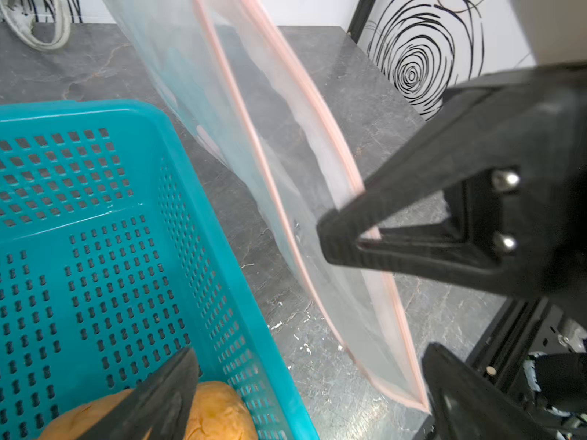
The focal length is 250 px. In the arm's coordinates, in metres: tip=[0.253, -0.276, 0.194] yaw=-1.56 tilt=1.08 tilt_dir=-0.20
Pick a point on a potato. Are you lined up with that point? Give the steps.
Potato: at (220, 411)
Spot straight below the gripper: (262, 373)
Gap right in the picture ~ -0.020 m
Gap up in the picture ~ -0.020 m
Picture right, in the arm's axes = (cos(yaw), sin(yaw)) = (cos(-1.56), sin(-1.56)) = (0.011, -1.000)
Picture up, in the arm's axes = (-sin(yaw), cos(yaw)) = (1.000, 0.011)
Move = gap right * picture right + gap up * picture up = -0.020 * (0.011, -1.000) + (-0.020) * (1.000, 0.011) = (-0.020, 0.020) m
Goal = tip + move = (0.253, -0.276) + (-0.020, 0.020) = (0.233, -0.256) m
Distance to move = sqrt((-0.020)**2 + 0.020**2) = 0.028 m
Lined up (within 0.02 m)? 0.028 >= 0.02, so no
